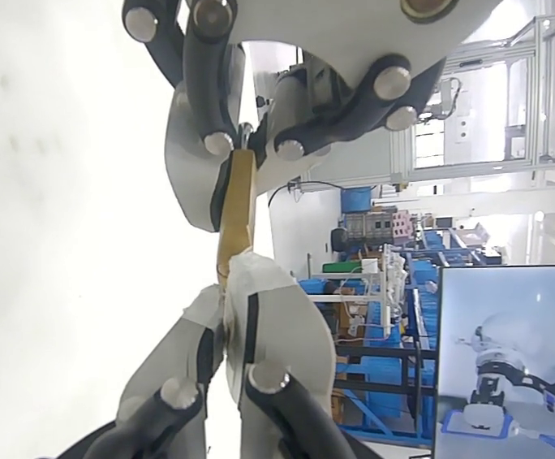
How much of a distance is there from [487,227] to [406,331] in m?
3.206

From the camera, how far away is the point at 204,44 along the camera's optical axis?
0.095 metres

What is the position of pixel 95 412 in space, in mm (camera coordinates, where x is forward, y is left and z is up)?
(215, 111, -113)

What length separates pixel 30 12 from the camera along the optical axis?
187 mm

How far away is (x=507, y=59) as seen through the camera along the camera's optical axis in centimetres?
297.9

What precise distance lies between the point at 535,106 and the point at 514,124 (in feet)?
0.529

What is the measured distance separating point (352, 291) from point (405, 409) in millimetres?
1169

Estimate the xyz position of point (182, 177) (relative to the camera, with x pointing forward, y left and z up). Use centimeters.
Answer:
(12.1, 2.9, 1.7)

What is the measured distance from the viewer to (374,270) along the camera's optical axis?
3961 millimetres

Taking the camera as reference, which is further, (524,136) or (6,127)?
(524,136)

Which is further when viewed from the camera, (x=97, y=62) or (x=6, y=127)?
(x=97, y=62)

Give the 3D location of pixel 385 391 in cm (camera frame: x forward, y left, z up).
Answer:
(236.7, -66.0, -96.4)

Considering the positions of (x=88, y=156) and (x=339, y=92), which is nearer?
(x=339, y=92)

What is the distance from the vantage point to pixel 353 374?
2.657m

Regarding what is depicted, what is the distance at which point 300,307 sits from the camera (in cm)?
9.7

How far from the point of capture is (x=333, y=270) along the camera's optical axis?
4059 mm

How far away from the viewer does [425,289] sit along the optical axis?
388.7 cm

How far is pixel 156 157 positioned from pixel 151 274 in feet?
0.287

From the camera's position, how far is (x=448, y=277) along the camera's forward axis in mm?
2040

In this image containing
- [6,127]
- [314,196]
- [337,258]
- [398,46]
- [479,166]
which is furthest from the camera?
[337,258]

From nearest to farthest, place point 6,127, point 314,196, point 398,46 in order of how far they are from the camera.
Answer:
point 398,46, point 6,127, point 314,196

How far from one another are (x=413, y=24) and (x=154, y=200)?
0.225 meters

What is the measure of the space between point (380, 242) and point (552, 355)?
321.5cm
